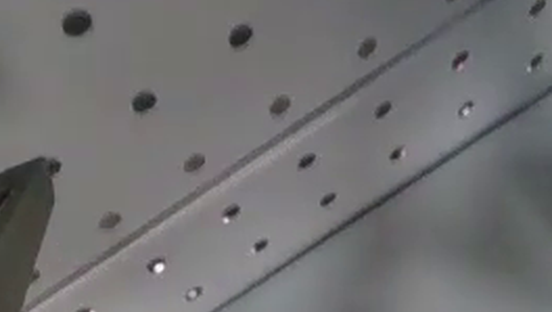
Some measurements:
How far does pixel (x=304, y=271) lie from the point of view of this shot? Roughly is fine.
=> 9 inches
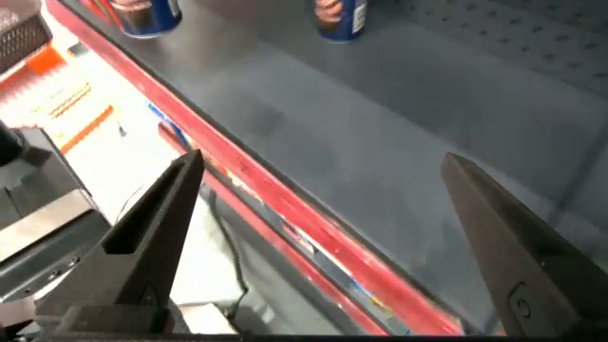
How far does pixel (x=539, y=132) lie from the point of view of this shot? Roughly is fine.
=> 12 inches
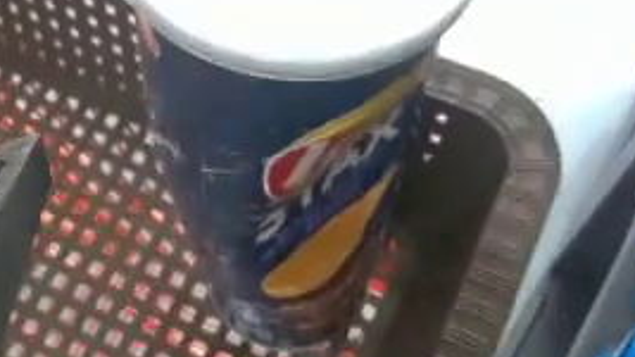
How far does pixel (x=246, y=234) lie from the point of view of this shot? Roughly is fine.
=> 9 inches
